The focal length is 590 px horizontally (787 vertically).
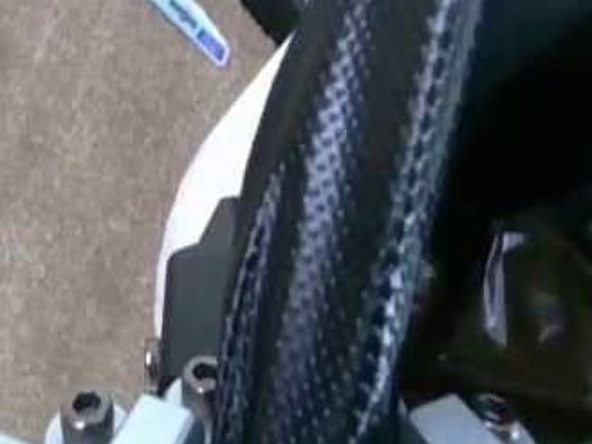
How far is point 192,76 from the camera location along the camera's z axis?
1.710 feet

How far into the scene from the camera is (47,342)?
40.1 centimetres

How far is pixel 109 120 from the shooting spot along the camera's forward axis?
1.501 feet

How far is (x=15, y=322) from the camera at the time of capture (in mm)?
385

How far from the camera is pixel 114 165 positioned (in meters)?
0.457

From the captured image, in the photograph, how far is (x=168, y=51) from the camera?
506mm

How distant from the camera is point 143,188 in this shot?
47.4cm

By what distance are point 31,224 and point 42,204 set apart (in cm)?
1.4

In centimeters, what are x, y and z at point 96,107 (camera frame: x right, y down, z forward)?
(-16.0, -6.9, 45.0)

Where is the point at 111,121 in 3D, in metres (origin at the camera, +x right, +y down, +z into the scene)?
(-0.150, -0.061, 0.459)

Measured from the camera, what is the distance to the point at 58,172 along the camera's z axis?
42.2 cm

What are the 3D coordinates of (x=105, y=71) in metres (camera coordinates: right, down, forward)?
(-0.155, -0.093, 0.460)

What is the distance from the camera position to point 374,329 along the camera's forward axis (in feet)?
0.265

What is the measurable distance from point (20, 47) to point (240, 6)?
226 mm

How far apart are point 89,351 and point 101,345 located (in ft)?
0.036
